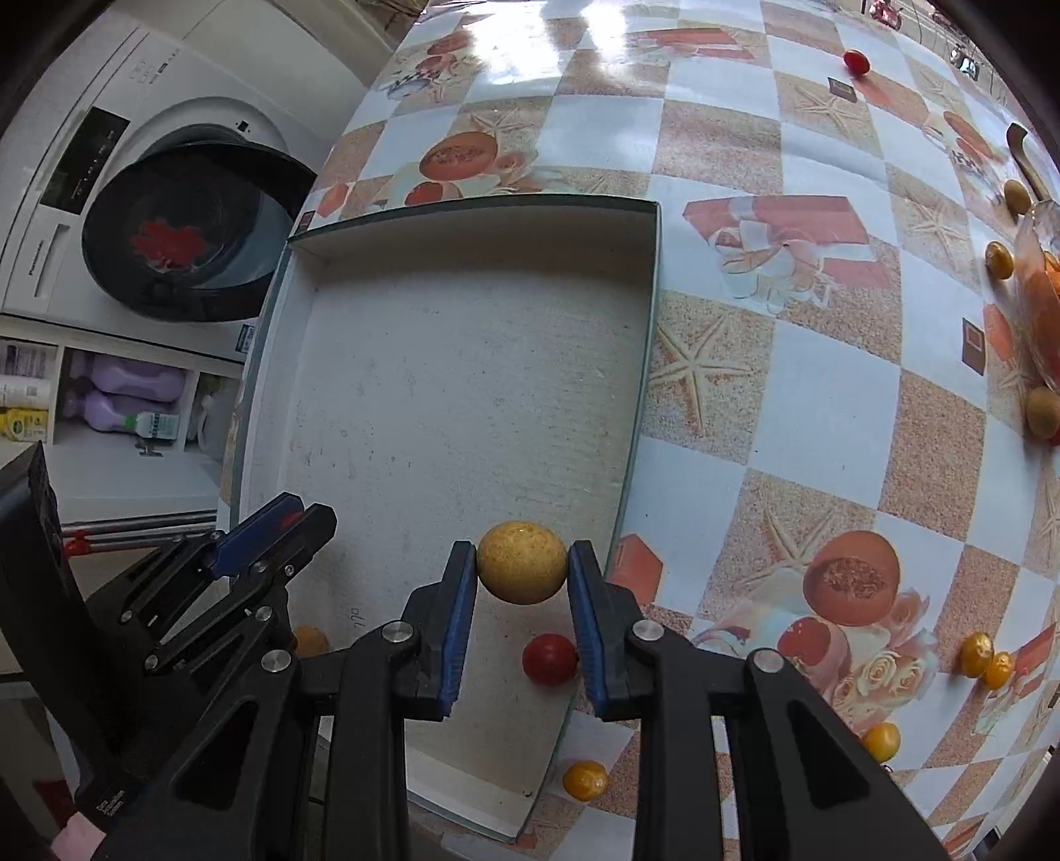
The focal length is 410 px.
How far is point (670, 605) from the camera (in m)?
0.151
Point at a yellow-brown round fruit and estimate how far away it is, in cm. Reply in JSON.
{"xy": [521, 554], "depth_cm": 10.5}
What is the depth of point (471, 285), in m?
0.184
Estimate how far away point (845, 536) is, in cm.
12.5
